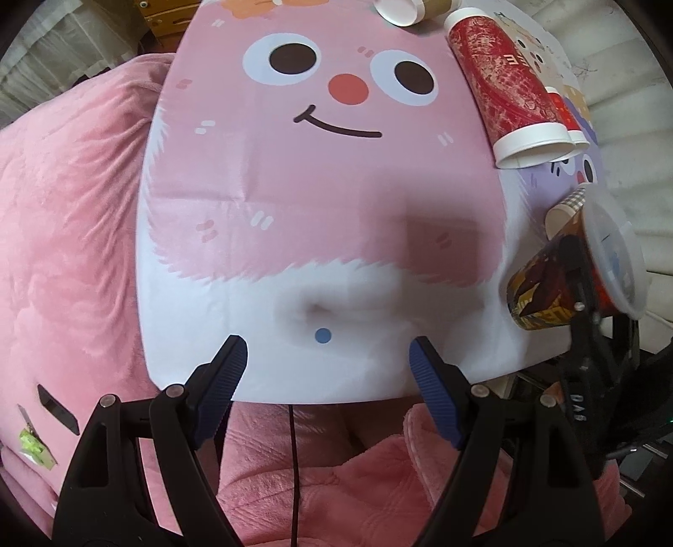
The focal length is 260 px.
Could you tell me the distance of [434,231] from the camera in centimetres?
20.6

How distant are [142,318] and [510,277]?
0.356 metres

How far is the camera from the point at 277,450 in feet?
0.909

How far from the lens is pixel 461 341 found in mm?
221

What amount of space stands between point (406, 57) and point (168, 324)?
33.3 centimetres

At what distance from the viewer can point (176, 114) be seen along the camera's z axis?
0.545ft

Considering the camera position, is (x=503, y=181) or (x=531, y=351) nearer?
(x=503, y=181)

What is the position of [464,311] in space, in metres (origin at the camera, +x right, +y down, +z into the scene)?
(0.127, 0.044, 0.218)

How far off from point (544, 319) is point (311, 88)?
0.870 feet

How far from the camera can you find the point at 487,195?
0.694 ft

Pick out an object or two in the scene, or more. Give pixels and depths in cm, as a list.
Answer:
- cartoon-face printed cloth (320, 202): 19.0 cm

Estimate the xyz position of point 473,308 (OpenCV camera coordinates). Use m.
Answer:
(0.138, 0.042, 0.219)

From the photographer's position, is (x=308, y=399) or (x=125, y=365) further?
(x=125, y=365)

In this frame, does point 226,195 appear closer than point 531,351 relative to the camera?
Yes

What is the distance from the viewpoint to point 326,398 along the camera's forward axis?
0.206 m

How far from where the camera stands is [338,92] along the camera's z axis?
0.184 metres

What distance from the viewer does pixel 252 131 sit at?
0.584ft

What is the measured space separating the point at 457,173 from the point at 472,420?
20.8 cm
